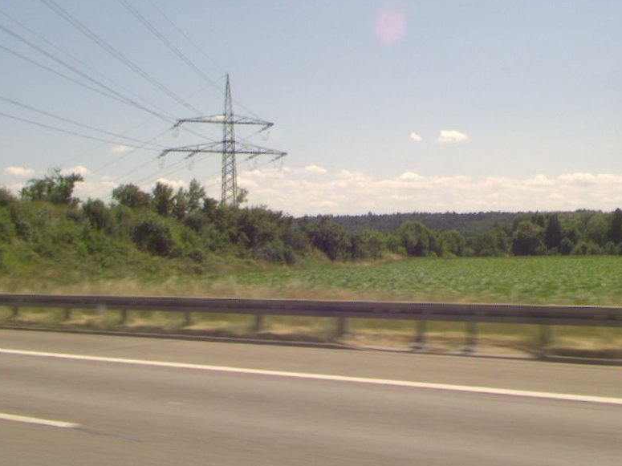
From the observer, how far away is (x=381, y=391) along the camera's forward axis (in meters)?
9.46

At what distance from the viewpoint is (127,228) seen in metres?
62.2

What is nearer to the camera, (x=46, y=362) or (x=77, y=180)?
(x=46, y=362)

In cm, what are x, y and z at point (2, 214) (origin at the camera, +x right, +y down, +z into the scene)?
(-1835, -103, 4790)

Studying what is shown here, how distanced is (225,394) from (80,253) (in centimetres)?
4468

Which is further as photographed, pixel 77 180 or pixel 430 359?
pixel 77 180

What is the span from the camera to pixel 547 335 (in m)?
12.9

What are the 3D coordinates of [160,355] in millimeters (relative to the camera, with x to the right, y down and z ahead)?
(-2572, 2041, 13661)

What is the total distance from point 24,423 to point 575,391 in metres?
6.16

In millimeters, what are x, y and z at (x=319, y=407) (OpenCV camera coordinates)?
(92, 1797, 8349)

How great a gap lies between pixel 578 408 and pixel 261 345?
7.96m

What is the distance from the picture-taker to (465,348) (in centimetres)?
1366

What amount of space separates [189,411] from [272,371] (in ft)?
10.0

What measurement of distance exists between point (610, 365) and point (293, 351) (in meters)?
5.42

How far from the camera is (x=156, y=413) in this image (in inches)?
326

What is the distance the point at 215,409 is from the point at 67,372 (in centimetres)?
391

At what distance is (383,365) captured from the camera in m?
12.0

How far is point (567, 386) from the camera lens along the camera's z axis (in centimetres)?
975

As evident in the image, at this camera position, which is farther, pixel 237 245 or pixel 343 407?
pixel 237 245

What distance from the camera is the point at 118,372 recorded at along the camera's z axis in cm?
1144

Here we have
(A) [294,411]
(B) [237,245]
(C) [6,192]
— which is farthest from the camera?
(B) [237,245]

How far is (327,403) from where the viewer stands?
865 centimetres

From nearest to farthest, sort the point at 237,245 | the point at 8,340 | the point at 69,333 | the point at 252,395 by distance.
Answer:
the point at 252,395 → the point at 8,340 → the point at 69,333 → the point at 237,245
